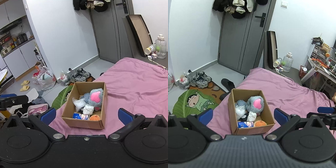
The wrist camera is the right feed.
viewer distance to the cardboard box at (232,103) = 408 millimetres.
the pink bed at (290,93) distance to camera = 696 millimetres.
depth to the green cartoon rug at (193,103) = 925 millimetres.
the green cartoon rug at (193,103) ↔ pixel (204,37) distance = 959 millimetres.
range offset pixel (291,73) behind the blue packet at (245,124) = 706 millimetres.
